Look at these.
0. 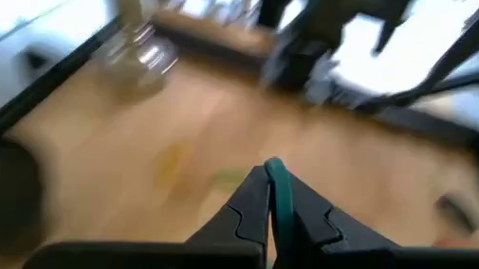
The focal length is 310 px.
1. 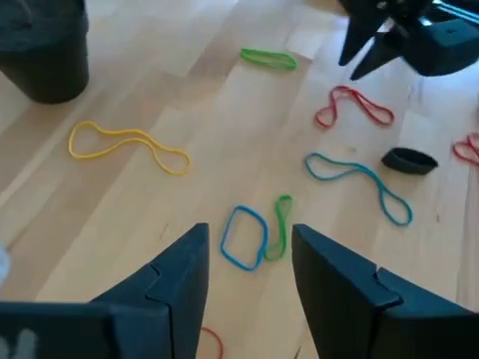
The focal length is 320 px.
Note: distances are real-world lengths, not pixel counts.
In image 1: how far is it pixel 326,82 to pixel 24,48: Approximately 0.362 m
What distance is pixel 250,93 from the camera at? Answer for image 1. Approximately 0.424 m
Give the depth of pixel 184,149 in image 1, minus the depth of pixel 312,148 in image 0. -0.132 m
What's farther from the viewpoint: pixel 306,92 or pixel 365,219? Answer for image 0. Pixel 306,92
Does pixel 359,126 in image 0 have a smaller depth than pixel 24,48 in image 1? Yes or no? No
